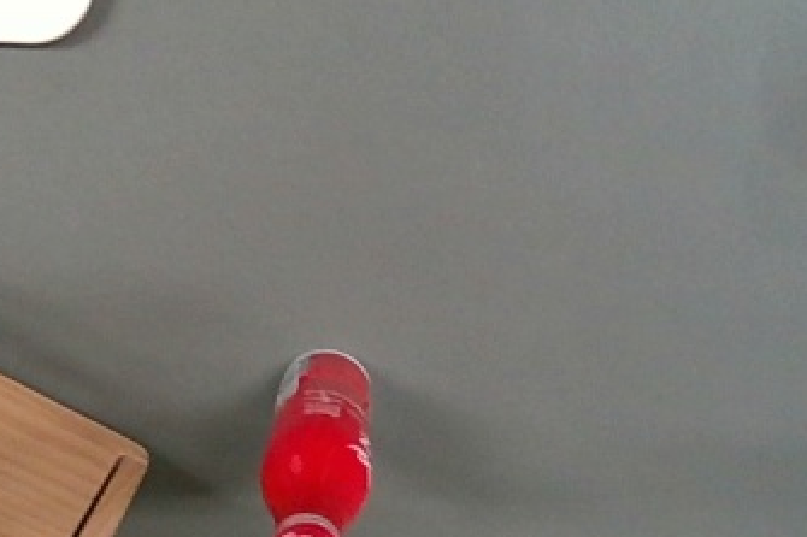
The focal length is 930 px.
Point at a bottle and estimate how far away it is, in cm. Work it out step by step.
Position in the image: (319, 441)
Endpoints: (261, 474), (369, 474)
Size in pixels = 369 - 261 = 108 px
Actual size ~ 5.0 cm
Distance from the camera = focal length * actual size / size in pixels = 930 * 5.0 / 108 = 43.1 cm
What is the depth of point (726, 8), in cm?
46.3
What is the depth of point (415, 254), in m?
0.508
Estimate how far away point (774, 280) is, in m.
0.508
